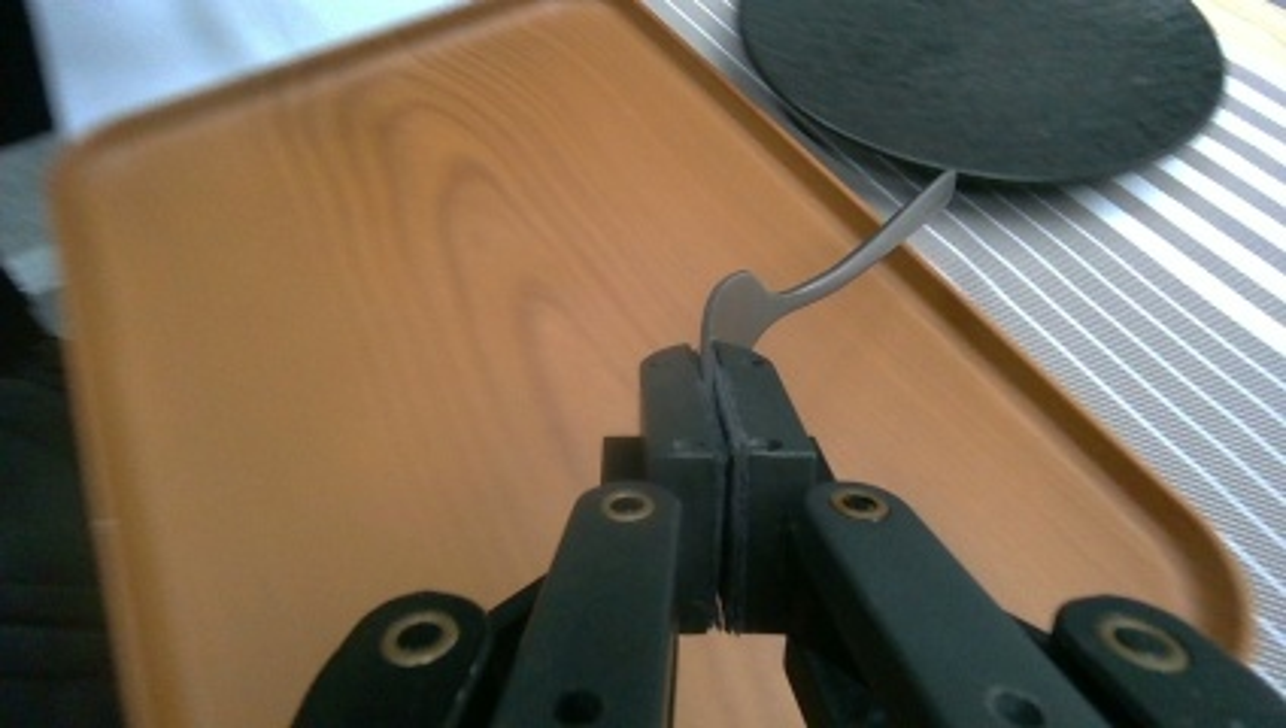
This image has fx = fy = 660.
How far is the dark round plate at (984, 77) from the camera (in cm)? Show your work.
True size ≈ 18.2 cm
Edge pixels: (777, 91), (1220, 91)
Size in the image = 1220 − 777 = 443 px
Distance from the camera = focal length × true size / size in the image = 660 × 18.2 / 443 = 27.1 cm
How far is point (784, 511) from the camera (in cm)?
8.0
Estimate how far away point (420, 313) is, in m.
0.234
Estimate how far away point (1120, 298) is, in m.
0.237
